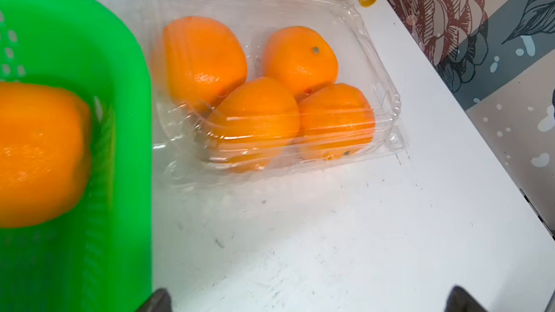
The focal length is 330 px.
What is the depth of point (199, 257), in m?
0.235
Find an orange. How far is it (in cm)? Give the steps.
Pixel: (19, 155)
Edges: (18, 83), (18, 226)
Size in pixels = 226 - 83 = 143 px
True size ≈ 6.8 cm
Distance = focal length × true size / size in pixels = 330 × 6.8 / 143 = 15.7 cm
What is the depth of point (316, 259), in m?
0.273
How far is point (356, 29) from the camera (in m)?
0.440
